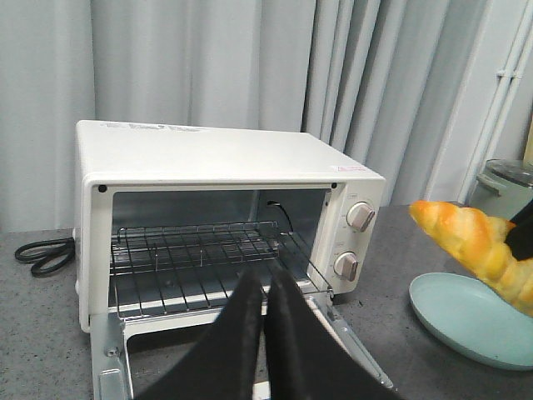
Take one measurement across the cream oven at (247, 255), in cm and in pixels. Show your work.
Physical span ~ 35.5 cm
Opposite edges: (77, 260), (364, 253)
Span in pixels = sqrt((364 - 77)**2 + (260 - 253)**2) = 287 px
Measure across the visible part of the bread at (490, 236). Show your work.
Physical span ~ 5.0 cm
Opposite edges: (465, 268), (505, 219)
Span in pixels = sqrt((505 - 465)**2 + (268 - 219)**2) = 63 px
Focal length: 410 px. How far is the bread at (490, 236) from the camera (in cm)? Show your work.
Distance from the camera = focal length * physical span / span in pixels = 410 * 5.0 / 63 = 32.5 cm
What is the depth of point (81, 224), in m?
0.40
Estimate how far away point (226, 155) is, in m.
0.50
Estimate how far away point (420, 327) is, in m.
0.57
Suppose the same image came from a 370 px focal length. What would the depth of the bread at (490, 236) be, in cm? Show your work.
Distance from the camera = focal length * physical span / span in pixels = 370 * 5.0 / 63 = 29.4 cm
